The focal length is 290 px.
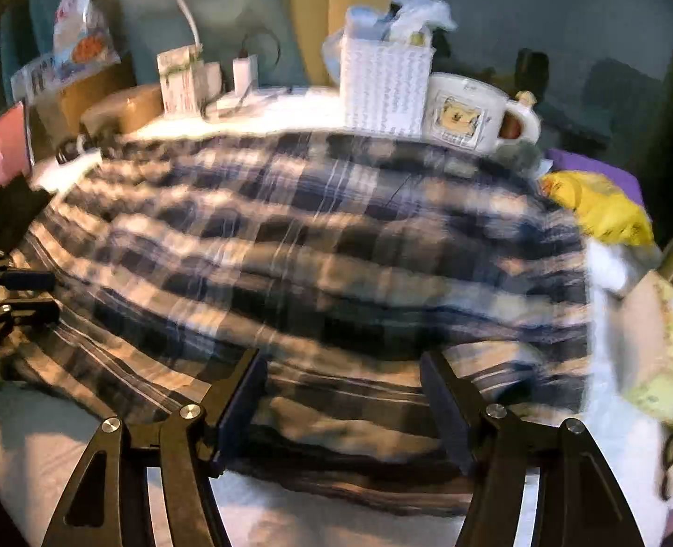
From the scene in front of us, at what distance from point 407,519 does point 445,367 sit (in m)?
0.078

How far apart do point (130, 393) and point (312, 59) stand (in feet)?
1.444

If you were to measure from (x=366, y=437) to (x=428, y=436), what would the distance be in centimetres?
2.4

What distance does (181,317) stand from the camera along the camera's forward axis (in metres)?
0.133

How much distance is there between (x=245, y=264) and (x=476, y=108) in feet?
0.909

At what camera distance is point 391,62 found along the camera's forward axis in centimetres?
23.4

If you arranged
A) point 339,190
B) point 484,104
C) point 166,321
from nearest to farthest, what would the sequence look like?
point 166,321 → point 339,190 → point 484,104

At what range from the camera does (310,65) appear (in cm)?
34.5

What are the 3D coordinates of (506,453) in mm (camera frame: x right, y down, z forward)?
(42, 44, 52)

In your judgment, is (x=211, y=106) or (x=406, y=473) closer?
(x=406, y=473)

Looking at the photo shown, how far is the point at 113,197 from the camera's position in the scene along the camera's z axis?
213 mm

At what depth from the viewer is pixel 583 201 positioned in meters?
0.168

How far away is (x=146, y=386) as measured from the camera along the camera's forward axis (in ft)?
0.358

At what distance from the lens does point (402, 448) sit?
92 mm

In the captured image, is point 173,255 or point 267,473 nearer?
point 267,473

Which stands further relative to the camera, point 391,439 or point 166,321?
point 166,321

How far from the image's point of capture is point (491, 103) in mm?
238

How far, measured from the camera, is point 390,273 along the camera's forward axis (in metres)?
0.136

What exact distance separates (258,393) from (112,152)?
0.386 meters

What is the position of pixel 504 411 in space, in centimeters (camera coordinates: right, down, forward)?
(4.9, 4.0, 6.7)

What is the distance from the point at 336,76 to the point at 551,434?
38.3 centimetres

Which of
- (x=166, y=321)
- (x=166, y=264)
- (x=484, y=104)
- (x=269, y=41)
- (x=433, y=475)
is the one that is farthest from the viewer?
(x=269, y=41)

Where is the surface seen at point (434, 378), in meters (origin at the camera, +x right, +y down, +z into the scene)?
(0.035, 0.037, 0.094)
